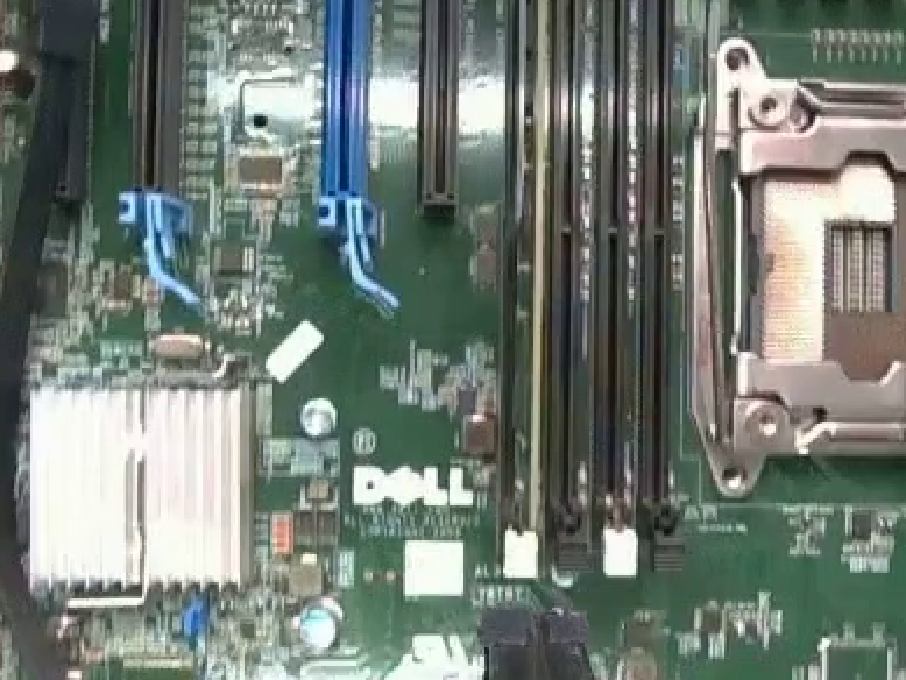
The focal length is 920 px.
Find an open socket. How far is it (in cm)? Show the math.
Pixel: (865, 268)
Opposite edges: (859, 82), (859, 455)
Apparent size = 455 - 82 = 373 px
Physical size ~ 8.4 cm
Depth = focal length * physical size / apparent size = 920 * 8.4 / 373 = 20.7 cm
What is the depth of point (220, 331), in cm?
20.2
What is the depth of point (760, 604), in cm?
20.6
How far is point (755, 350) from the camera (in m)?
0.204
